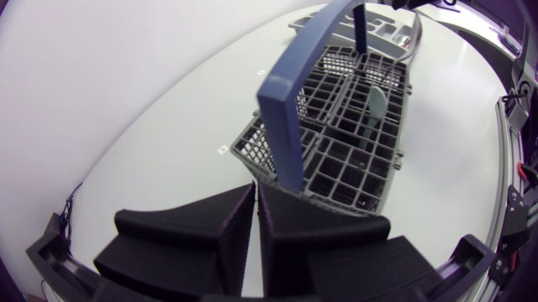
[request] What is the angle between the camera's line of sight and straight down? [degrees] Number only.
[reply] 35
